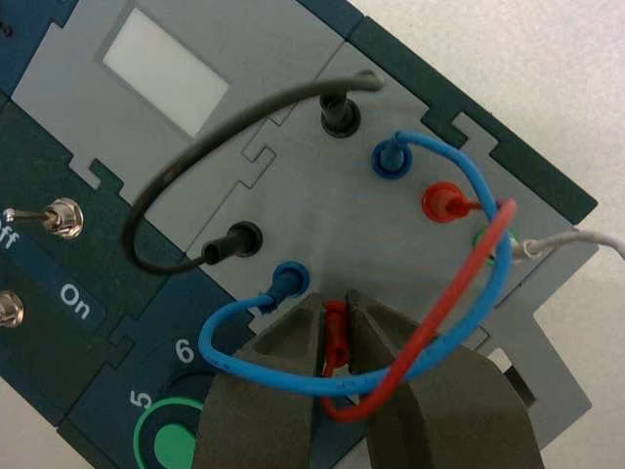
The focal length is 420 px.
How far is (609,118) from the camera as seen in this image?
18.9 cm

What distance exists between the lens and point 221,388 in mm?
77

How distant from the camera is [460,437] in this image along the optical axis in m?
0.070

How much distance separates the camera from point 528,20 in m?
0.189

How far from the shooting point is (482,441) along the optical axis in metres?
0.071

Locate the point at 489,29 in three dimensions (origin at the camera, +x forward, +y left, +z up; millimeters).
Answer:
(191, -82, 95)

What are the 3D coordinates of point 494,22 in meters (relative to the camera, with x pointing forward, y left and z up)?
(0.191, -0.084, 0.098)

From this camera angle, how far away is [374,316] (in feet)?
0.371

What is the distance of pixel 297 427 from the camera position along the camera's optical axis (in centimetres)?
6.9

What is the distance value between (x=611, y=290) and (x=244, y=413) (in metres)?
0.214

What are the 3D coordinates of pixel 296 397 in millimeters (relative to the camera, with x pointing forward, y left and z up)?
(74, 3, -29)

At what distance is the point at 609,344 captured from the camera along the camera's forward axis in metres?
0.214

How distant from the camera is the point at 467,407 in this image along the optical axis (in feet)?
0.236
